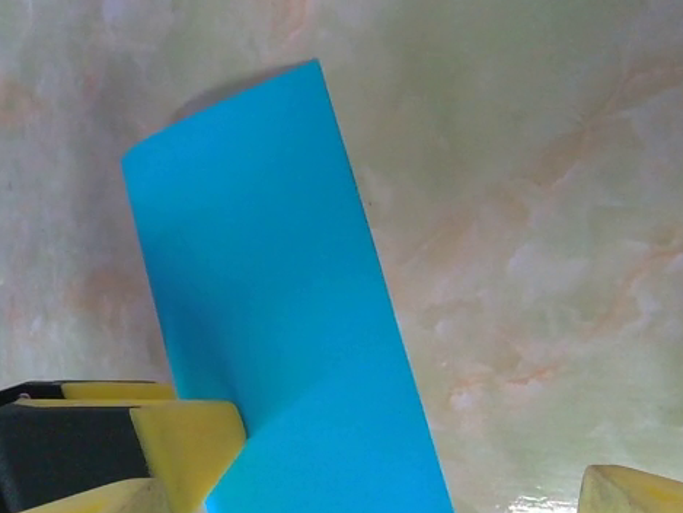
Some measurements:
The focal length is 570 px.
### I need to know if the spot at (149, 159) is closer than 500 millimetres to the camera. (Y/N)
Y

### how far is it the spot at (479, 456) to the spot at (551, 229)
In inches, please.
Roughly 2.6 inches

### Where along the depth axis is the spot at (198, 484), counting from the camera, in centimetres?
Roughly 16.0 centimetres

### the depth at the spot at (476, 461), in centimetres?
Roughly 15.2 centimetres

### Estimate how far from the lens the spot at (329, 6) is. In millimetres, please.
Roughly 170 millimetres

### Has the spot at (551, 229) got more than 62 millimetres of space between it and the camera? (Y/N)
Y

